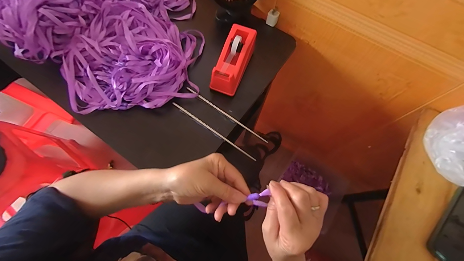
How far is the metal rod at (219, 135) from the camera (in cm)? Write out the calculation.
Edge pixels: (172, 102), (255, 161)
Real span ≈ 22.0 cm
Span in the image = √((255 - 172)² + (161 - 102)²) = 102 px
Focal length ≈ 210 px
Distance = focal length × real span / span in the image = 210 × 22.0 / 102 = 45.3 cm
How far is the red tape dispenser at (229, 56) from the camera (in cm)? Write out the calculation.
Edge pixels: (247, 27), (218, 92)
Real span ≈ 16.3 cm
Span in the image = √((247 - 218)² + (92 - 27)²) = 71 px
Distance = focal length × real span / span in the image = 210 × 16.3 / 71 = 48.2 cm
